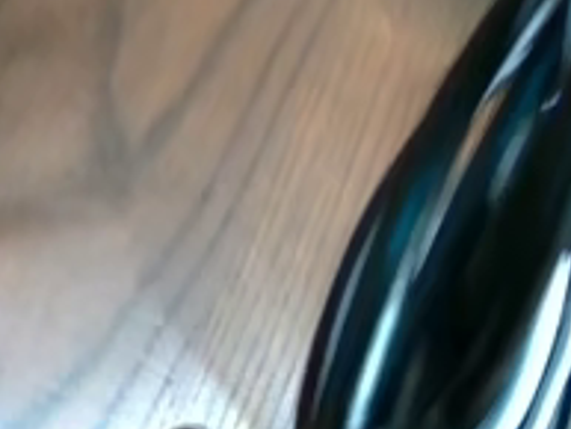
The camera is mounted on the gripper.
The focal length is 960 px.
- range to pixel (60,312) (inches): 11.6
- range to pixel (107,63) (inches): 12.2
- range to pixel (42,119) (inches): 11.6
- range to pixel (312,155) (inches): 13.9
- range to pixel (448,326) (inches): 4.2
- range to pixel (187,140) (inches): 12.8
